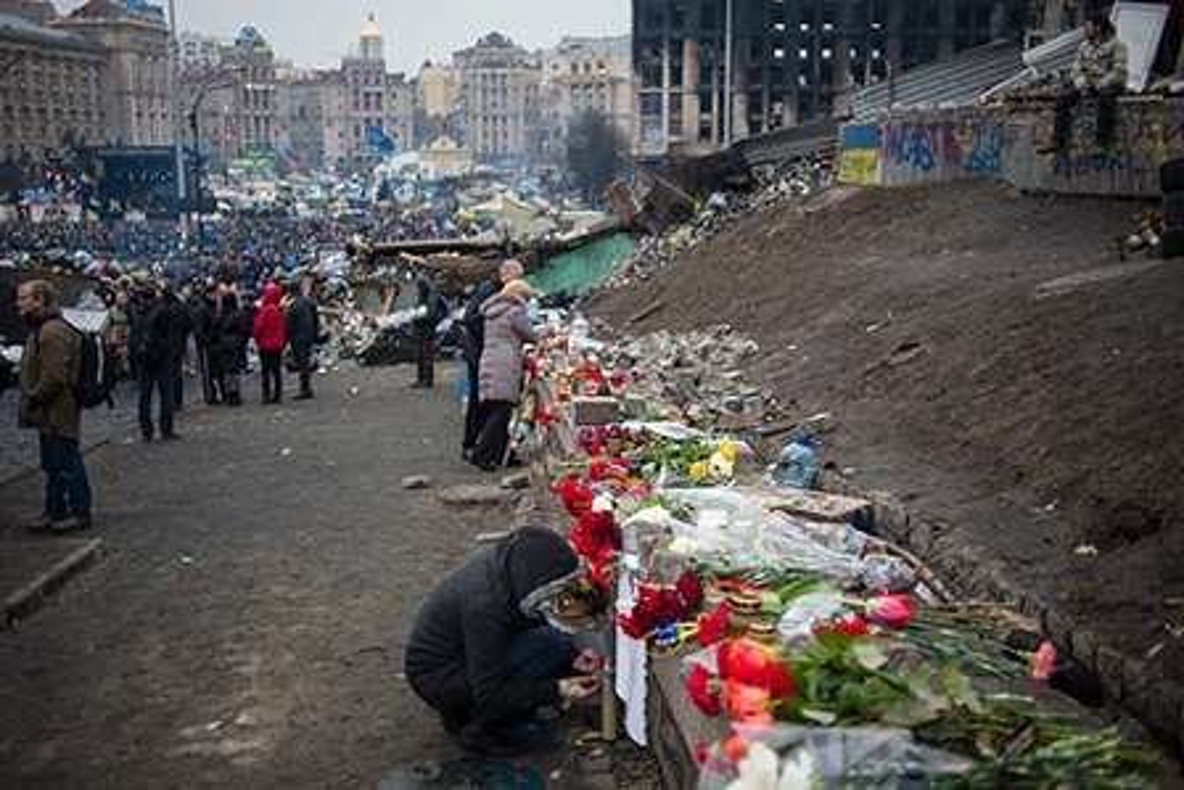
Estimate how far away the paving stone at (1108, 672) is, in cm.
448.0
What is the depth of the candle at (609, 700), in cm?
499.2
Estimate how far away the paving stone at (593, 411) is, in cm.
849.2
